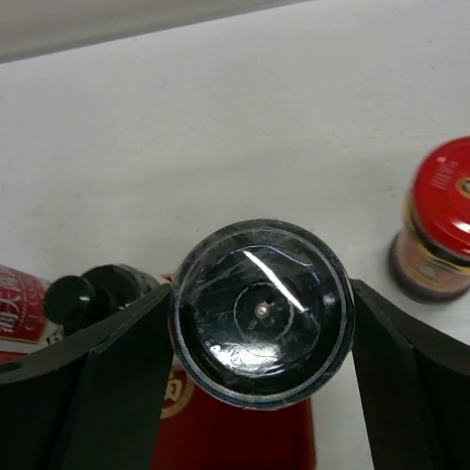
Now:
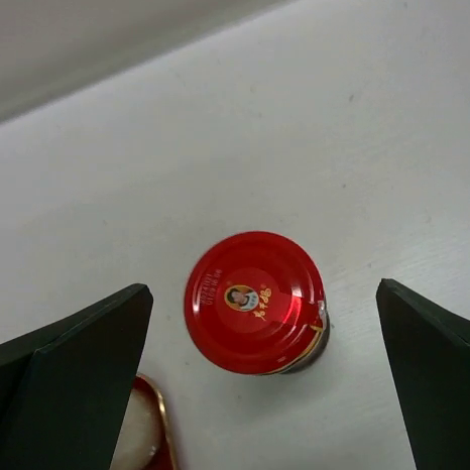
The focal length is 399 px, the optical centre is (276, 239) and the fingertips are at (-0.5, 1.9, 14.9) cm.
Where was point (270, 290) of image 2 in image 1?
out of view
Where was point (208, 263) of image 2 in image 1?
[447, 152]
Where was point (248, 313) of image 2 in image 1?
out of view
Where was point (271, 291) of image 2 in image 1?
out of view
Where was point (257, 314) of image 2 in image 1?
out of view
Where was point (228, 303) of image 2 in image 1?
[459, 189]
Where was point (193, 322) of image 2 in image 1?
[419, 192]
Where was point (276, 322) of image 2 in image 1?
out of view
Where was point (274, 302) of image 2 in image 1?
out of view
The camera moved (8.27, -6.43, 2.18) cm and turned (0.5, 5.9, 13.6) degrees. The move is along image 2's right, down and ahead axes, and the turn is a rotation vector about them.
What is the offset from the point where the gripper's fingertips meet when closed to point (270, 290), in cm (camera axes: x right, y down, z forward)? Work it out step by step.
Match in image 1: out of view, so can't triangulate
Depth by eye ≈ 17.7 cm
Right of the camera = (x - centre x) * depth / focal length = (270 - 276) * 17.7 / 399 = -0.3 cm
Down from the camera = (y - centre y) * depth / focal length = (290 - 239) * 17.7 / 399 = 2.3 cm
From the fingertips = (right, down, depth) - fingertips = (-0.3, 2.3, 17.7) - (-0.5, 1.9, 14.9) = (0.2, 0.4, 2.8) cm
Between the fingers? no
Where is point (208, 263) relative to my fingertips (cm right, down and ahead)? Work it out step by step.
Match in image 1: (447, 152)
Lens distortion: small
Corrected for the turn = (447, 152) rotated by (-0.5, -5.9, -13.6) degrees = (377, 127)
Shift in x = 377 - 208 = 169 px
Pixels from centre = 377 - 276 = 101 px
Depth = (focal length * move right - pixels from centre * move ahead) / shift = (399 * 8.27 - 101 * 2.18) / 169 = (3299.73 - 220.18) / 169 = 3079.55 / 169 = 18.2 cm
Right of the camera = (x - centre x) * depth / focal length = (208 - 276) * 18.2 / 399 = -3.1 cm
Down from the camera = (y - centre y) * depth / focal length = (263 - 239) * 18.2 / 399 = 1.1 cm
From the fingertips = (right, down, depth) - fingertips = (-3.1, 1.1, 18.2) - (-0.5, 1.9, 14.9) = (-2.6, -0.8, 3.3) cm
Between the fingers? no
